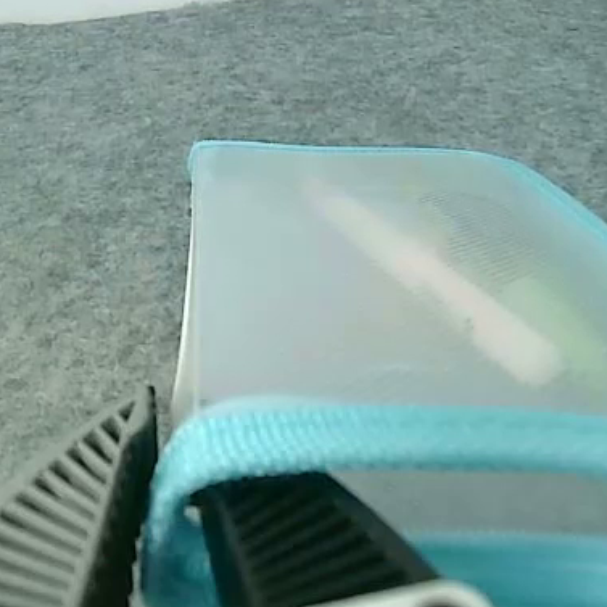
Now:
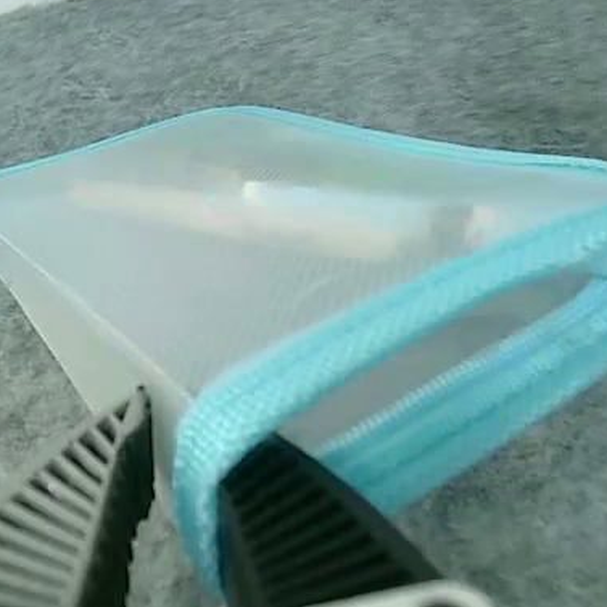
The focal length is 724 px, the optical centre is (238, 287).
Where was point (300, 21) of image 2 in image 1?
[470, 43]
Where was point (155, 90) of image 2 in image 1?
[317, 99]
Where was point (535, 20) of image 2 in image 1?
out of view
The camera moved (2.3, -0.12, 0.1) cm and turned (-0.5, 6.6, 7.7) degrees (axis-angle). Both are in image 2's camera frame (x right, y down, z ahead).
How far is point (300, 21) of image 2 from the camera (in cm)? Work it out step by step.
Same point in image 1: (470, 43)
Lens distortion: small
Corrected for the turn = (470, 43) rotated by (0.5, -6.6, -7.7) degrees = (348, 20)
Parallax in x = 348 - 300 = 48 px
Pixels from centre = 348 - 238 = 110 px
Depth = (focal length · move right - pixels from centre · move ahead) / parallax = (724 · 2.3 - 110 · 0.1) / 48 = (1665.2 - 11) / 48 = 1654.2 / 48 = 34.5 cm
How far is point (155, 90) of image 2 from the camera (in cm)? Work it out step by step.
Same point in image 1: (317, 99)
Lens distortion: small
Corrected for the turn = (317, 99) rotated by (0.5, -6.6, -7.7) degrees = (207, 90)
Parallax in x = 207 - 155 = 52 px
Pixels from centre = 207 - 238 = -31 px
Depth = (focal length · move right - pixels from centre · move ahead) / parallax = (724 · 2.3 - (-31) · 0.1) / 52 = (1665.2 - (-3.1)) / 52 = 1668.3 / 52 = 32.1 cm
